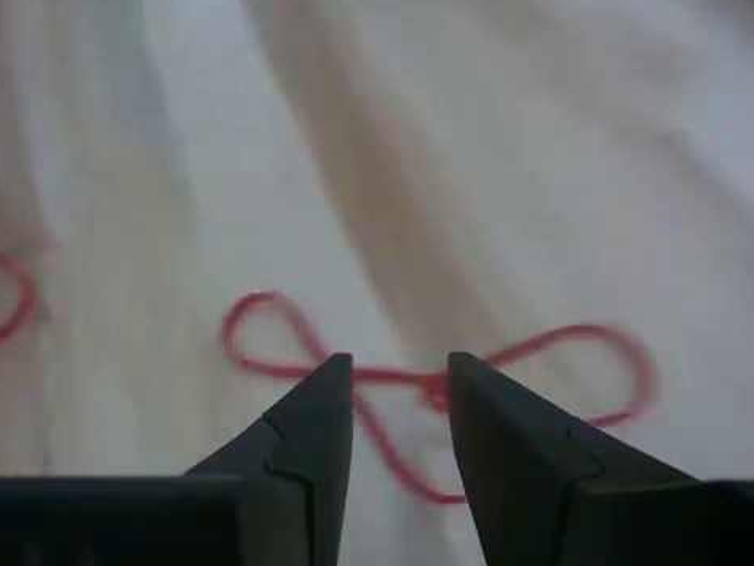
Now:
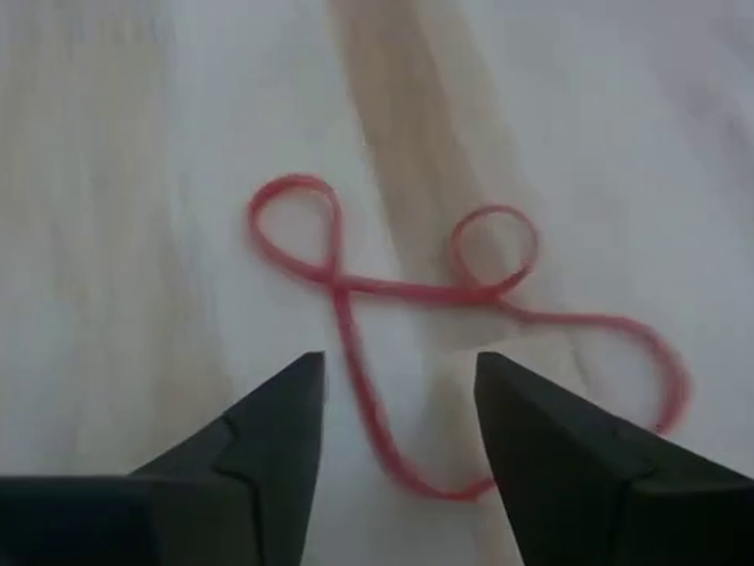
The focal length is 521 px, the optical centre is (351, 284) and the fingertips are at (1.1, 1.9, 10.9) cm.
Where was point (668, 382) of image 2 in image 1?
[636, 372]
